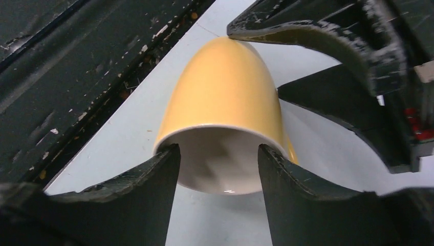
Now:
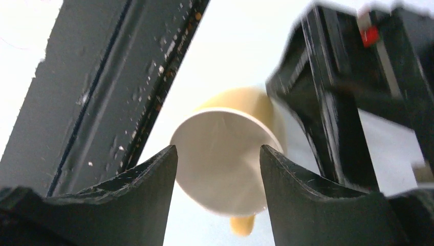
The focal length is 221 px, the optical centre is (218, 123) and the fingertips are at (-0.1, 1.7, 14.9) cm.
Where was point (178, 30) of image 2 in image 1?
[174, 16]
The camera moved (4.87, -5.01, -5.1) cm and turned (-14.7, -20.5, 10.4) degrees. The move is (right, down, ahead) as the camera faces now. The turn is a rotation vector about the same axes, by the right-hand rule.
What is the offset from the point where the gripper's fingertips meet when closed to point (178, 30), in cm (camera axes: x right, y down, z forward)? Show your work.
Same point in image 1: (174, 16)
Lens distortion: small
With the camera's turn undone = (174, 16) rotated by (14.7, 20.5, -10.4) degrees = (226, -57)
Disparity in y = -57 - 30 = -87 px
Pixels from centre = -57 - 123 = -180 px
Depth = (focal length · move down - pixels from centre · move ahead) / disparity = (221 · (-5.01) - (-180) · (-5.1)) / (-87) = (-1107.21 - 918) / (-87) = -2025.21 / (-87) = 23.3 cm
Right of the camera = (x - centre x) · depth / focal length = (178 - 218) · 23.3 / 221 = -4.2 cm
Down from the camera = (y - centre y) · depth / focal length = (30 - 123) · 23.3 / 221 = -9.8 cm
From the fingertips = (right, down, depth) - fingertips = (-4.2, -9.8, 23.3) - (-0.1, 1.7, 14.9) = (-4.1, -11.5, 8.4) cm
Between the fingers? no
